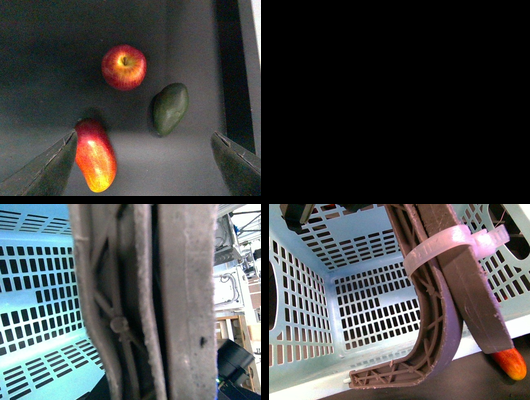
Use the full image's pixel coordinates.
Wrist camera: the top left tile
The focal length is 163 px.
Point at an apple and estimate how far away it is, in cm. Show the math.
Location: (123, 67)
Endpoints: (103, 56), (144, 77)
Size in pixels = √((144 - 103)² + (77 - 56)²) = 46 px
True size ≈ 8.2 cm
Distance = focal length · true size / size in pixels = 163 · 8.2 / 46 = 29.1 cm
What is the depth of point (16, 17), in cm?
35.9
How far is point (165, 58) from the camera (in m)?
0.34
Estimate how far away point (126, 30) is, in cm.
35.9
